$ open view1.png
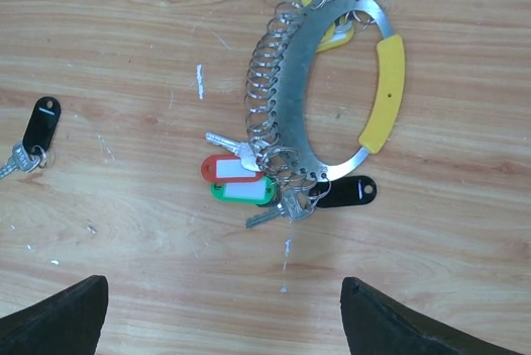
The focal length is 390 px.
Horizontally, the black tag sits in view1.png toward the left.
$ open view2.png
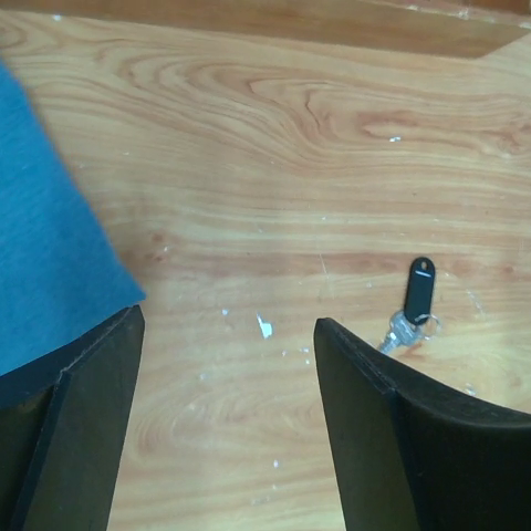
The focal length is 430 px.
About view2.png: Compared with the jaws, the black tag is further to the right in the image.
